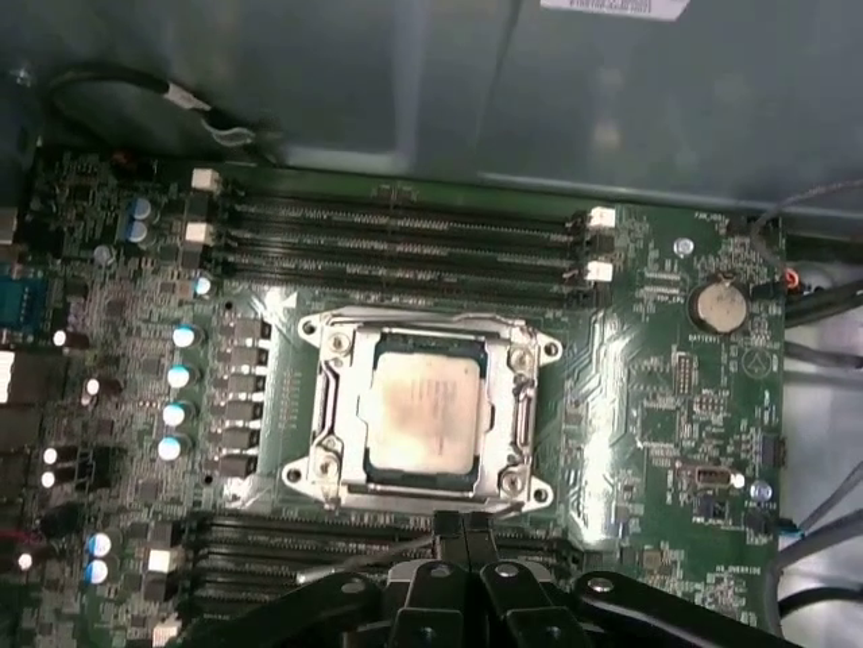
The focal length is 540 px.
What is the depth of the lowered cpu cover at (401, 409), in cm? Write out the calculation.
Actual span ≈ 8.3 cm
Edges: (313, 404), (534, 419)
Span in pixels = √((534 - 313)² + (419 - 404)²) = 222 px
Distance from the camera = focal length · actual span / span in pixels = 540 · 8.3 / 222 = 20.2 cm
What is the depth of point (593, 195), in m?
0.215
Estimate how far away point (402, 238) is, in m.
0.210
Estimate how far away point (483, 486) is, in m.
0.198
